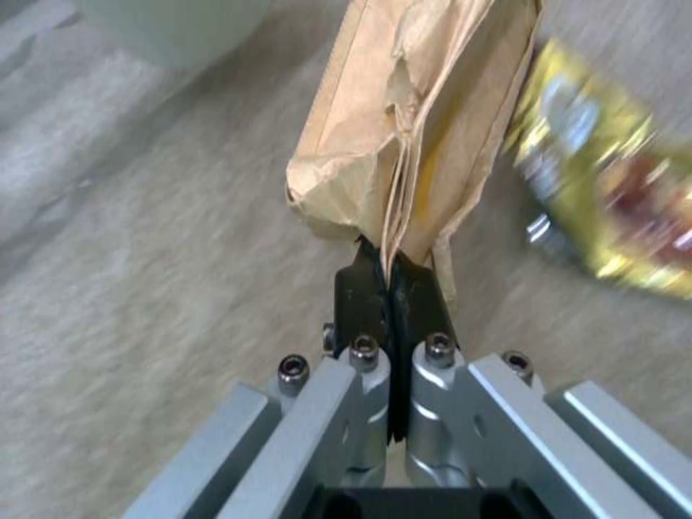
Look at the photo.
In terms of distance to the camera, between the wrapper seen at (606, 209) and the surface at (59, 171) the larger belongs to the surface at (59, 171).
The vector from the wrapper seen at (606, 209) to the surface at (541, 249) has a length of 36 millimetres.
The distance separating the surface at (180, 131) and the surface at (73, 407) is roughly 201 millimetres.
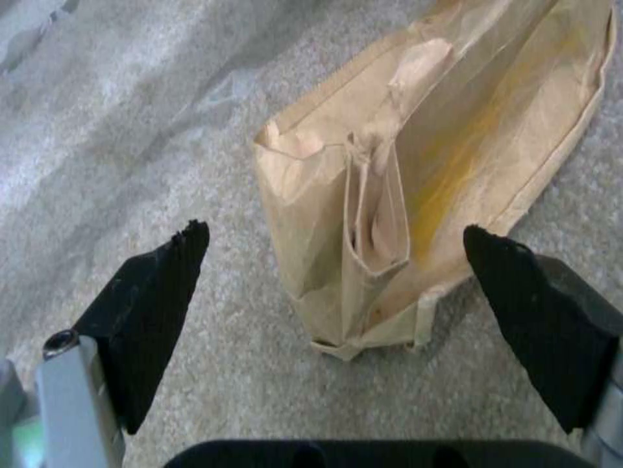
In terms of distance to the camera, between the surface at (313, 383) and the surface at (15, 134) the larger belongs to the surface at (15, 134).
The vector from the surface at (261, 396) to the surface at (143, 54) has a length of 290 millimetres.
The distance separating the surface at (190, 44) and the surface at (15, 134) is roughly 208 millimetres.
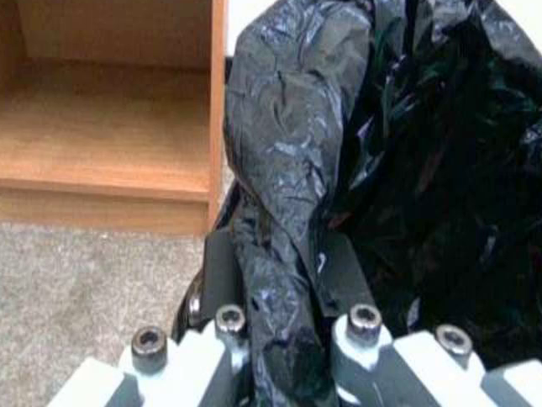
In terms of distance to the camera, between the surface at (192, 84) and the crinkled black bag seen at (434, 174) the larger belongs to the surface at (192, 84).
The vector from the surface at (192, 84) to the crinkled black bag seen at (434, 174) has a length of 614 millimetres.
The distance separating the surface at (347, 316) and the surface at (523, 0) is roughly 959 millimetres.
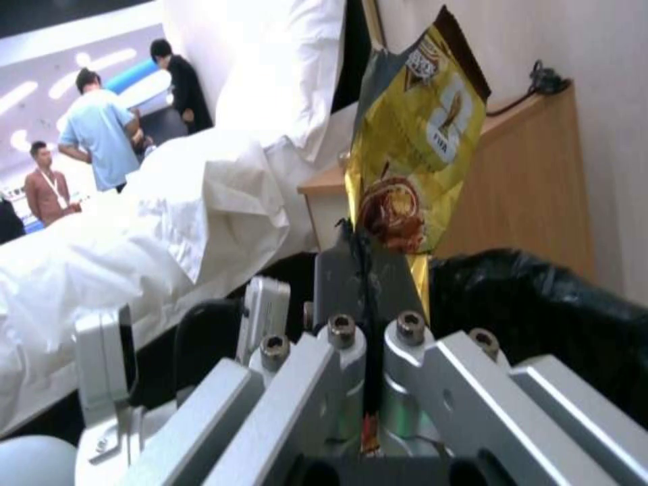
In terms of distance to the camera, between the gold snack wrapper seen at (414, 161) and the surface at (221, 216) the larger belongs to the surface at (221, 216).
The vector from the surface at (300, 212) to the gold snack wrapper seen at (414, 161) has a length of 658 millimetres.
The distance separating the surface at (474, 309) and the surface at (239, 239) is roughly 500 millimetres.
